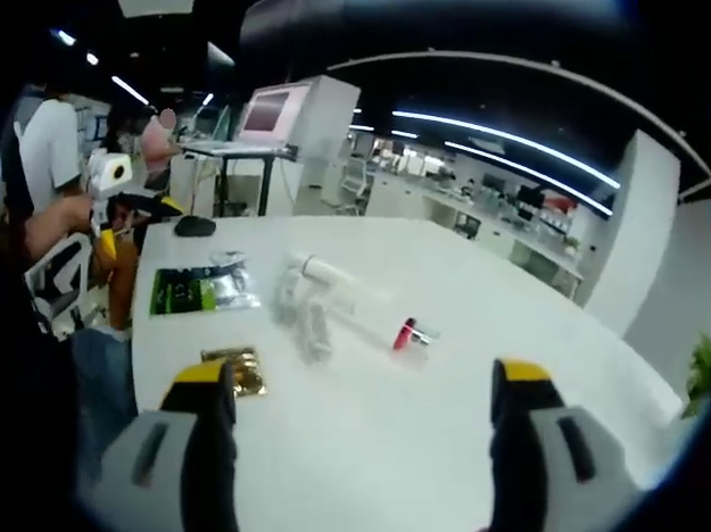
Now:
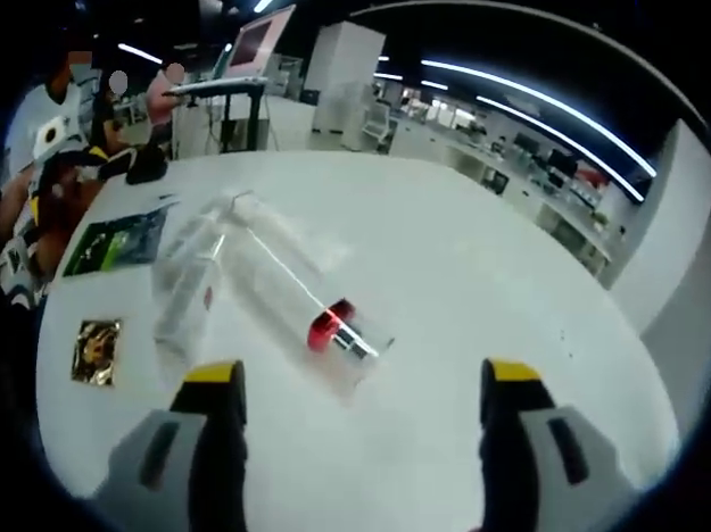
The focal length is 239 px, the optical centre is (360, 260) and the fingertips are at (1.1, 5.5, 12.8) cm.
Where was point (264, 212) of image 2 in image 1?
[331, 269]
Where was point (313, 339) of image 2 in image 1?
[398, 342]
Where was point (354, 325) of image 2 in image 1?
[418, 329]
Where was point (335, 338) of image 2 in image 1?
[410, 338]
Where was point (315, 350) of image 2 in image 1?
[399, 348]
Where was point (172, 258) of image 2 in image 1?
[288, 302]
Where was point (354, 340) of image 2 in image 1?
[420, 337]
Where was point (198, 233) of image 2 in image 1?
[299, 285]
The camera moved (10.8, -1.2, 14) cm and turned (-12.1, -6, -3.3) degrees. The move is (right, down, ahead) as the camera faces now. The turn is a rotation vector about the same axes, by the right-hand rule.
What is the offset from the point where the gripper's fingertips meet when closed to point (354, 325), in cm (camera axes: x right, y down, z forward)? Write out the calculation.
Same point in image 1: (418, 329)
Lens distortion: small
Without the rotation = (418, 329) rotated by (12.1, 6, 3.3) degrees = (440, 282)
Shift in x = 440 - 354 = 86 px
Pixels from centre = 440 - 360 = 80 px
Depth = (focal length · move right - pixels from centre · move ahead) / shift = (239 · 10.8 - 80 · 14) / 86 = (2581.2 - 1120) / 86 = 1461.2 / 86 = 17.0 cm
Right of the camera ≈ -0.5 cm
Down from the camera ≈ 4.8 cm
From the fingertips = (right, down, depth) - fingertips = (-0.5, 4.8, 17.0) - (1.1, 5.5, 12.8) = (-1.6, -0.7, 4.2) cm
Between the fingers? no
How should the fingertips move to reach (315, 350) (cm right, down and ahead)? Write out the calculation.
Same point in image 1: (399, 348)
Lens distortion: small
Without the rotation = (399, 348) rotated by (12.1, 6, 3.3) degrees = (419, 298)
Shift in x = 419 - 315 = 104 px
Pixels from centre = 419 - 360 = 59 px
Depth = (focal length · move right - pixels from centre · move ahead) / shift = (239 · 10.8 - 59 · 14) / 104 = (2581.2 - 826) / 104 = 1755.2 / 104 = 16.9 cm
Right of the camera ≈ -3.4 cm
Down from the camera ≈ 6.8 cm
From the fingertips = (right, down, depth) - fingertips = (-3.4, 6.8, 16.9) - (1.1, 5.5, 12.8) = (-4.5, 1.3, 4.1) cm
Between the fingers? no
